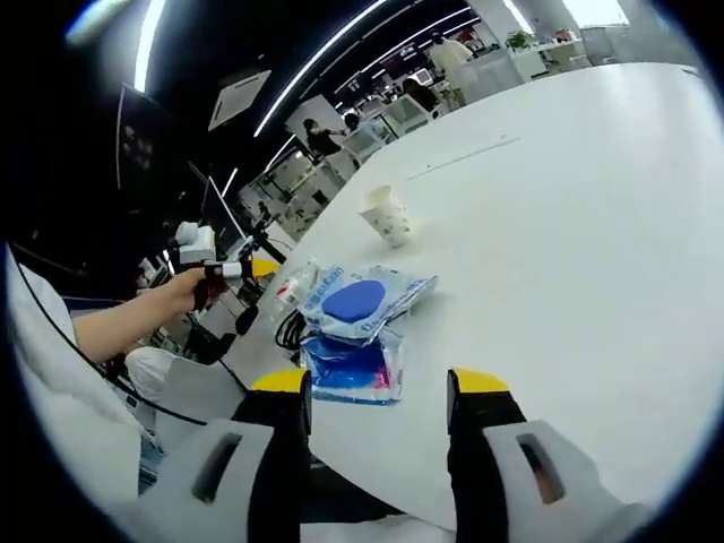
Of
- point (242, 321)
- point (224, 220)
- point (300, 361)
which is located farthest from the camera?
point (224, 220)

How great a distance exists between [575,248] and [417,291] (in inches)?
6.51

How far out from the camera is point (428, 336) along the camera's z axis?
224 mm

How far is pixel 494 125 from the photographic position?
1.562 ft

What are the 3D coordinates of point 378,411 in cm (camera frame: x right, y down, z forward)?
(0.4, 13.8, 19.4)

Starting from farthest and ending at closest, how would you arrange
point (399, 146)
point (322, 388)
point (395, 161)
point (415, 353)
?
1. point (399, 146)
2. point (395, 161)
3. point (322, 388)
4. point (415, 353)

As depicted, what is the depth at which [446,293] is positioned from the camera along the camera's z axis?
247 mm

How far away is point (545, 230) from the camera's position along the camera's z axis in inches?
8.07

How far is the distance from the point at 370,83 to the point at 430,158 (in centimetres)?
323.3

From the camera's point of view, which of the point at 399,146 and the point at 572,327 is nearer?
the point at 572,327

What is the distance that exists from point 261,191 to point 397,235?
5.37m

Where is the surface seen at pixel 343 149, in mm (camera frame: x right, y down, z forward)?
(-469, -1780, 3387)

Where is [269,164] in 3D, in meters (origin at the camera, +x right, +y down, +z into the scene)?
(-2.355, -2.273, 4.725)

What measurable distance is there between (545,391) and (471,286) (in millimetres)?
134

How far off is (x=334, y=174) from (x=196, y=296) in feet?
13.77

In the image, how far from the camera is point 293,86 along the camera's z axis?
3.54 m

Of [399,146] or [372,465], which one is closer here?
[372,465]

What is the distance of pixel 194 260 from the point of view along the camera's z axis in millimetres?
313

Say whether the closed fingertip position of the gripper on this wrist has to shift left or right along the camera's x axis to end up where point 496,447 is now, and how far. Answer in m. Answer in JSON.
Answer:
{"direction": "right", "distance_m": 0.022}

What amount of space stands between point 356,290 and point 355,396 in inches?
5.38

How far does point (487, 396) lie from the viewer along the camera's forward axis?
0.07 metres

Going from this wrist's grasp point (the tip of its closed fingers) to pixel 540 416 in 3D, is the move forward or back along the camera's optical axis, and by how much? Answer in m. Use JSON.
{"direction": "back", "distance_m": 0.022}

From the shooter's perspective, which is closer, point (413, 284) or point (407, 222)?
point (413, 284)

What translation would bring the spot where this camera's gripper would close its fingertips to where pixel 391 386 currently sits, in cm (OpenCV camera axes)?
(0.5, 5.4, 6.7)

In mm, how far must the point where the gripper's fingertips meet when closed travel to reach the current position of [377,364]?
110

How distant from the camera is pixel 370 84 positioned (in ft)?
9.08

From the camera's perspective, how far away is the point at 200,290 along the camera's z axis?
1.078 feet
